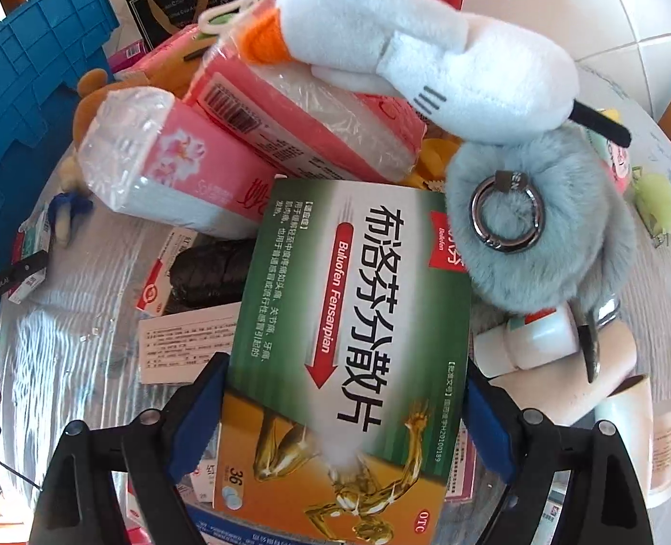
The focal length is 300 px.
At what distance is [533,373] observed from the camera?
10.8 cm

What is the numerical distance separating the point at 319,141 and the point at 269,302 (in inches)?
3.01

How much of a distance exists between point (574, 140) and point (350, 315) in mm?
105

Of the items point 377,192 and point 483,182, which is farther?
point 377,192

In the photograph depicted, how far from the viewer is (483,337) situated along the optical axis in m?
0.124

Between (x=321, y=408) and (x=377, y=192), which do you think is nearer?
(x=321, y=408)

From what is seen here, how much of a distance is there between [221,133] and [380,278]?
0.091 m

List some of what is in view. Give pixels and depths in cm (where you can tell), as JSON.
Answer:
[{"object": "white goose plush", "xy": [426, 47], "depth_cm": 6.7}, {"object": "grey fur pom keyring", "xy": [532, 220]}]

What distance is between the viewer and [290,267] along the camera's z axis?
0.353 ft

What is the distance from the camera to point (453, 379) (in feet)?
0.295

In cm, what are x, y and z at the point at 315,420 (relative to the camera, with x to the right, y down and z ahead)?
(-0.7, 4.8, 8.8)

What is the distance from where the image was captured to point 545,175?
0.248 feet

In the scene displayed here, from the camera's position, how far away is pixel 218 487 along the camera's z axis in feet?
0.255

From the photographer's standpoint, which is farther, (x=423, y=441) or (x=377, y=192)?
(x=377, y=192)

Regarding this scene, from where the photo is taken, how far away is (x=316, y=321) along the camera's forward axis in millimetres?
100

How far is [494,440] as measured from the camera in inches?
2.64

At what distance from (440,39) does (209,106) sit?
10.8 centimetres

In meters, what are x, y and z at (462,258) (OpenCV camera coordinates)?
(0.048, -0.005, 0.105)
